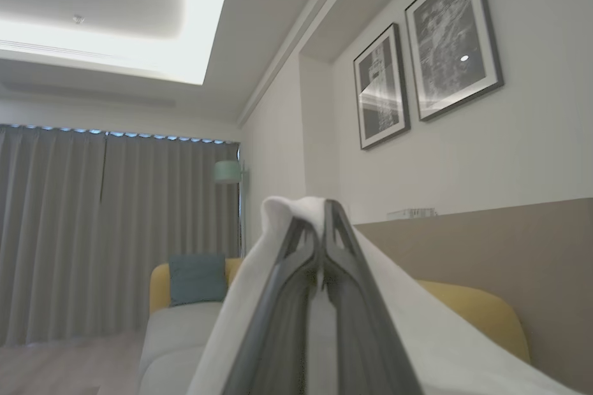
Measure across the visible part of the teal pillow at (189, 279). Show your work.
Actual size ≈ 43.7 cm
Opposite edges: (170, 281), (225, 278)
Size in the image = √((225 - 170)² + (281 - 278)²) = 55 px
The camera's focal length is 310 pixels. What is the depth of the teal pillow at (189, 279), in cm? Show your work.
Distance from the camera = focal length · actual size / size in the image = 310 · 43.7 / 55 = 246.3 cm
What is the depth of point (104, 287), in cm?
308.9
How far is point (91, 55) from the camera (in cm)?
274.2
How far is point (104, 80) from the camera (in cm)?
297.8
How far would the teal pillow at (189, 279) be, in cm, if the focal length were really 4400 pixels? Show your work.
Distance from the camera = focal length · actual size / size in the image = 4400 · 43.7 / 55 = 3496.0 cm
